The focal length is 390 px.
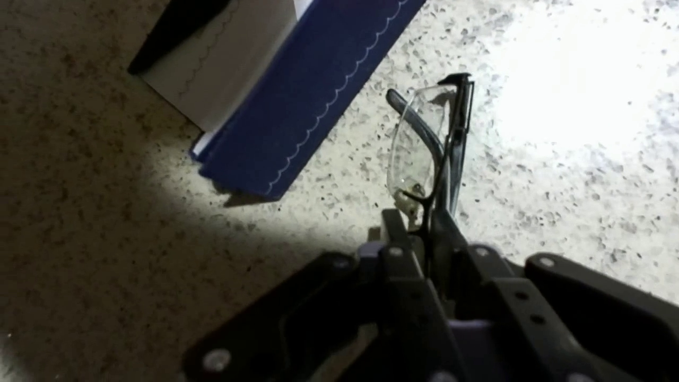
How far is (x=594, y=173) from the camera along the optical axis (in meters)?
0.18

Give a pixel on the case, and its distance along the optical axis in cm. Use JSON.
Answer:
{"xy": [310, 101], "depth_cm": 18.3}

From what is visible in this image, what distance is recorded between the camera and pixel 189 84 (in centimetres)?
22.9

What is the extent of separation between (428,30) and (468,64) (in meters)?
0.03

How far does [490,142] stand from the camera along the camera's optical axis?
0.625 feet

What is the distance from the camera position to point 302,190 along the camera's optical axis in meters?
0.21

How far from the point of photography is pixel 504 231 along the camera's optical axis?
189 mm

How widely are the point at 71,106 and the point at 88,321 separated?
0.14 m

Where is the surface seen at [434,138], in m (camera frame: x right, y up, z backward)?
(0.044, 0.026, -0.188)

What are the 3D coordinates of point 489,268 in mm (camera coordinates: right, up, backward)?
(44, -23, -117)

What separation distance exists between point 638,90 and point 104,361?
33.1 centimetres

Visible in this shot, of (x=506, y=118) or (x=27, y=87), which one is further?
(x=27, y=87)

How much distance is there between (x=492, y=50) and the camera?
19.1cm

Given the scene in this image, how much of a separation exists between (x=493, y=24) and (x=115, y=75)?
0.22 meters

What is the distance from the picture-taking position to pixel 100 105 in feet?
0.81

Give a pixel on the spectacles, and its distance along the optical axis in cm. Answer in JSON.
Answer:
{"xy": [454, 159], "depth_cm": 18.2}

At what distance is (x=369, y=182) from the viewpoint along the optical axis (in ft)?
0.67

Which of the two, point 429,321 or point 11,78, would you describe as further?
point 11,78

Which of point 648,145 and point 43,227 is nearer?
point 648,145
